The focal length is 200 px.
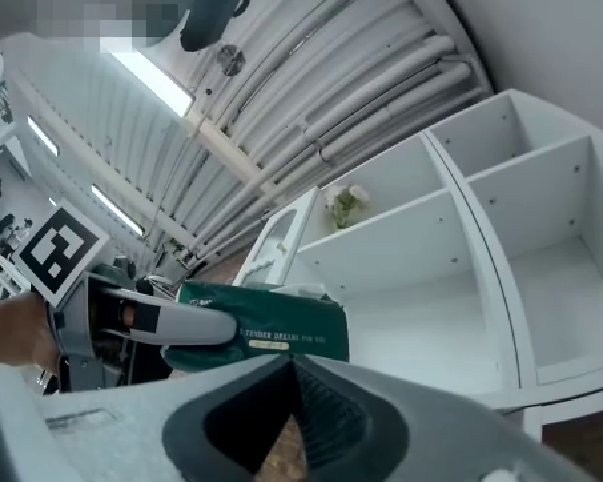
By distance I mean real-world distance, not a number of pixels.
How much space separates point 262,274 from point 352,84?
1.522 metres

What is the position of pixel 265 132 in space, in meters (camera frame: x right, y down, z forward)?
(-0.327, -1.013, 1.736)

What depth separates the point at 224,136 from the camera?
1.801 metres

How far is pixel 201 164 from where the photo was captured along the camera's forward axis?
220.0 cm

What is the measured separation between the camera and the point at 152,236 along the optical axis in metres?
3.806

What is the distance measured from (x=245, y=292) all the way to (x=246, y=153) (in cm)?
208.9

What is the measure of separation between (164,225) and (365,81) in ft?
11.621

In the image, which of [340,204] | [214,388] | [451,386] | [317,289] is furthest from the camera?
[340,204]

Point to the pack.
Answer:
(274, 326)

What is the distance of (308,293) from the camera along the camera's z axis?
0.756 ft

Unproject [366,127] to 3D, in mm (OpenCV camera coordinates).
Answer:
(393, -685, 1101)

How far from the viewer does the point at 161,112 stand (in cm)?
177.2

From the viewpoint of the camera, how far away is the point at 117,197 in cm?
312.0

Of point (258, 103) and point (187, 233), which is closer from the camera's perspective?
point (258, 103)

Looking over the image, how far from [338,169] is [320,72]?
0.781 metres

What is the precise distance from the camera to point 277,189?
1664 millimetres

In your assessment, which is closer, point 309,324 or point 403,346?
point 309,324

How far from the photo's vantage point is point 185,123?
1532mm
